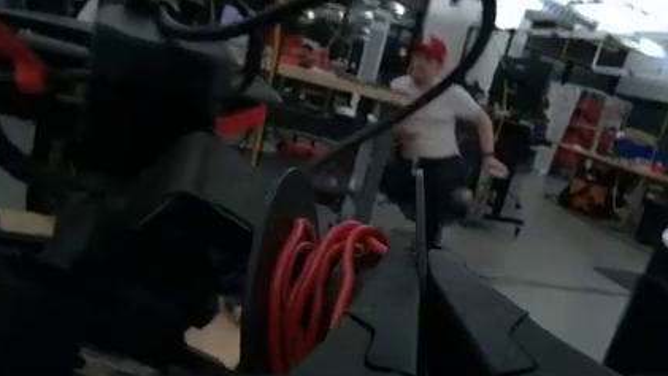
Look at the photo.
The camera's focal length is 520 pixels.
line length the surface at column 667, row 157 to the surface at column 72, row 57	18.7 ft
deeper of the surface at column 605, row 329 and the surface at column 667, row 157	the surface at column 667, row 157
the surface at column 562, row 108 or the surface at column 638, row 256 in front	the surface at column 638, row 256
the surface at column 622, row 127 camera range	17.3 ft
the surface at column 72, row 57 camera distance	3.0 ft
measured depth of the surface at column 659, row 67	17.0 ft
